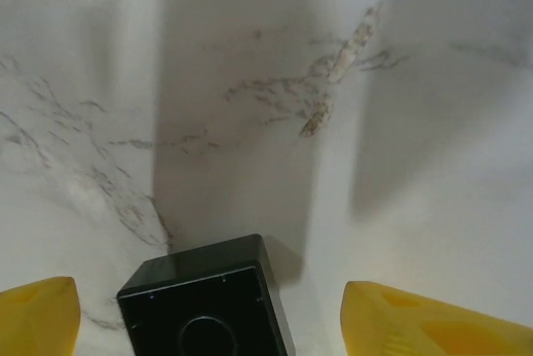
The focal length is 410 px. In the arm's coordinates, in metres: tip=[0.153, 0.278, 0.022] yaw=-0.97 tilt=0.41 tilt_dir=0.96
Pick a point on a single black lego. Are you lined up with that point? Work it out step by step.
Single black lego: pixel (208, 327)
Where the gripper would land: (210, 300)
Error right in the picture ≈ 0.001 m
Error up in the picture ≈ -0.002 m
Picture right, in the arm's axes = (cos(yaw), sin(yaw)) = (cos(-0.97), sin(-0.97)) = (0.565, -0.825)
Picture up, in the arm's axes = (-sin(yaw), cos(yaw)) = (0.825, 0.565)
Move = error right * picture right + error up * picture up = 0.001 * (0.565, -0.825) + (-0.002) * (0.825, 0.565) = (-0.001, -0.002) m
Goal = tip + move = (0.153, 0.278) + (-0.001, -0.002) = (0.152, 0.276) m
Distance to move = sqrt((-0.001)^2 + (-0.002)^2) = 0.002 m
Lined up (within 0.02 m)? 0.002 < 0.02, so yes
